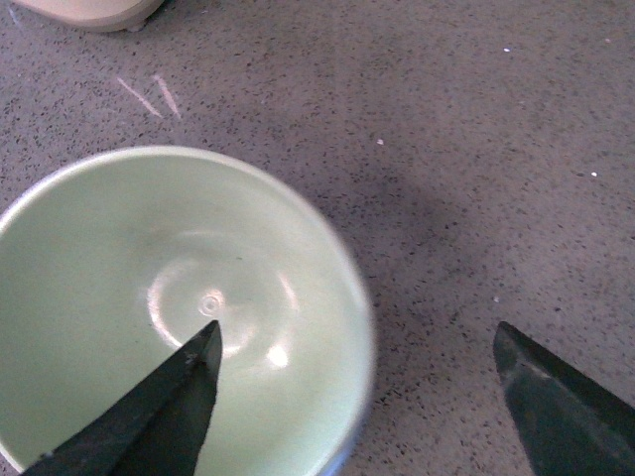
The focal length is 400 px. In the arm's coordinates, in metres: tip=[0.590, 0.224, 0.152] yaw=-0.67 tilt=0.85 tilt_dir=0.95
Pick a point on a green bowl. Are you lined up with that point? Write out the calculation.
Green bowl: pixel (140, 245)
Spot straight below the gripper: (345, 343)
Gap right in the picture ≈ -0.086 m
Gap up in the picture ≈ 0.040 m
Picture right, in the arm's axes = (cos(yaw), sin(yaw)) = (cos(-0.67), sin(-0.67)) = (0.784, -0.621)
Picture up, in the arm's axes = (-sin(yaw), cos(yaw)) = (0.621, 0.784)
Move = gap right · picture right + gap up · picture up = -0.086 · (0.784, -0.621) + 0.040 · (0.621, 0.784) = (-0.043, 0.085) m
Goal = tip + move = (0.590, 0.224) + (-0.043, 0.085) = (0.547, 0.309) m
Distance to move = √((-0.043)² + 0.085²) = 0.095 m
Lined up (within 0.02 m)? 0.095 ≥ 0.02, so no
